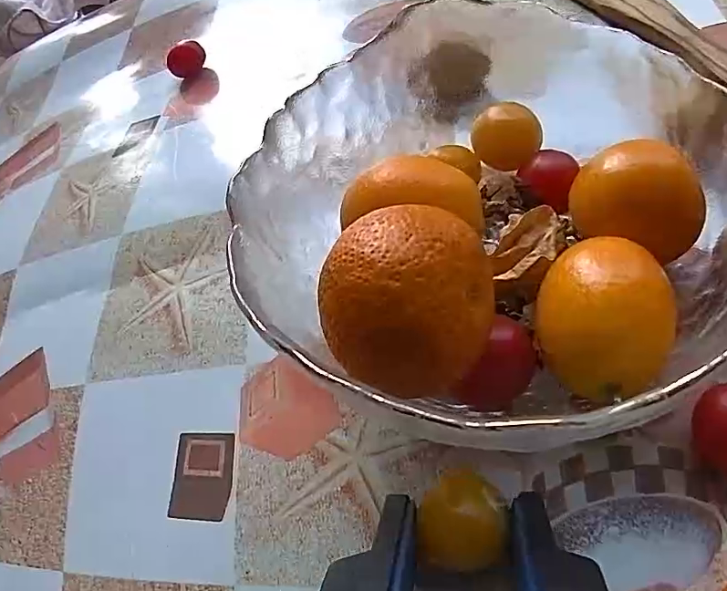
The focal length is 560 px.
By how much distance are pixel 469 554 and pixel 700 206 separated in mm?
100

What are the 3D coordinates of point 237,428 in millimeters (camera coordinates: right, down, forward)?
(-36, 36, 153)

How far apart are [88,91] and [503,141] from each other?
0.900ft

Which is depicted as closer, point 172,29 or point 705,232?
point 705,232

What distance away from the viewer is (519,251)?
0.128m

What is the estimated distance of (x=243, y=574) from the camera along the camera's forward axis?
0.130 metres

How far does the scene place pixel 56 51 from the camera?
354 millimetres

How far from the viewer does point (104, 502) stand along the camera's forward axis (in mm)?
153

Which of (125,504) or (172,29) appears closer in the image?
(125,504)

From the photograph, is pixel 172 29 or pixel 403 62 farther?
pixel 172 29

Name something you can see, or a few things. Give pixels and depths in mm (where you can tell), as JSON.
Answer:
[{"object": "red tomato", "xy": [187, 57], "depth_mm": 259}, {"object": "yellow cherry tomato", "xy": [461, 518], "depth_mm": 109}, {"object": "glass bowl", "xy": [292, 316]}]

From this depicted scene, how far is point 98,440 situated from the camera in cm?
16.5

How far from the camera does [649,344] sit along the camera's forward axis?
0.103 metres

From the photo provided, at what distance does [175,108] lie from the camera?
25.6 centimetres

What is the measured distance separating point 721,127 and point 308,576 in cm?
15.5

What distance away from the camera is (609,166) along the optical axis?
0.125m

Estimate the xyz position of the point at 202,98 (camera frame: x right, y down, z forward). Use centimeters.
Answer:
(-8.0, -9.6, 25.3)

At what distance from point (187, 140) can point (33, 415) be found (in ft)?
0.426
